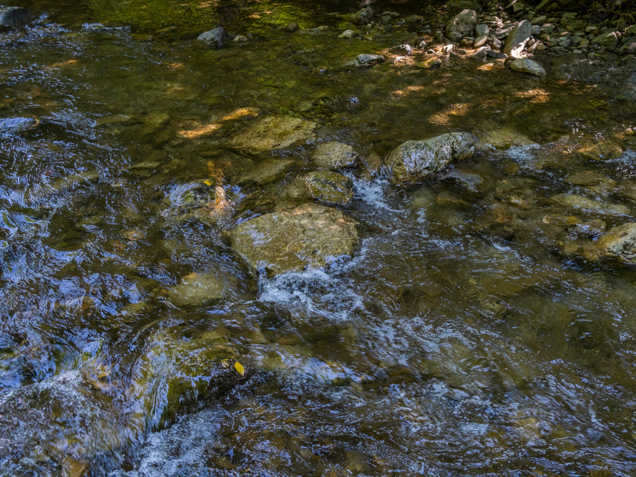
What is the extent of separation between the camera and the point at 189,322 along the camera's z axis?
291cm

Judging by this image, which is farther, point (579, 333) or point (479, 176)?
point (479, 176)

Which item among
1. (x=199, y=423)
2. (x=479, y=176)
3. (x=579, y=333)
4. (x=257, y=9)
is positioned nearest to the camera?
(x=199, y=423)

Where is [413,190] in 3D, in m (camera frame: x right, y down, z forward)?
(0.89, -0.45, 4.13)

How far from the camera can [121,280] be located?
10.5 ft

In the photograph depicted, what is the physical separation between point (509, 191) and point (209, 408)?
10.4 feet

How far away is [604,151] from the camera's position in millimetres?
4515

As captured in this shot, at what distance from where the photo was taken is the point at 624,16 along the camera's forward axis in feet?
21.6

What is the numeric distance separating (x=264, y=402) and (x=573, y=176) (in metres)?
3.55

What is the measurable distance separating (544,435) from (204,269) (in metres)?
2.43

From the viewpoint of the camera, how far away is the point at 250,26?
793 centimetres

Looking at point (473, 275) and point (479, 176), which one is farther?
point (479, 176)

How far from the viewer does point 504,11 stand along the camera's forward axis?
24.9ft

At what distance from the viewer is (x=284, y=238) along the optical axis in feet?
11.6

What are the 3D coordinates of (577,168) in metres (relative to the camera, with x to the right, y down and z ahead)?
(2.52, -0.68, 4.32)

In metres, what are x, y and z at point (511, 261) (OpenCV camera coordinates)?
(1.48, 0.18, 3.40)

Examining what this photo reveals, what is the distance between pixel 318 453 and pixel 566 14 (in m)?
7.72

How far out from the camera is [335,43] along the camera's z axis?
23.5ft

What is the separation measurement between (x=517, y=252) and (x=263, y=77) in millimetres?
4222

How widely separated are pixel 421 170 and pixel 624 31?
483 centimetres

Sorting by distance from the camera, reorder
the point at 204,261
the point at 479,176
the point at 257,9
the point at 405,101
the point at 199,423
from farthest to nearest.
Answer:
the point at 257,9 > the point at 405,101 > the point at 479,176 > the point at 204,261 > the point at 199,423

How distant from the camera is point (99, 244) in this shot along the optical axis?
11.5 feet

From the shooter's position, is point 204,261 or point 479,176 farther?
point 479,176
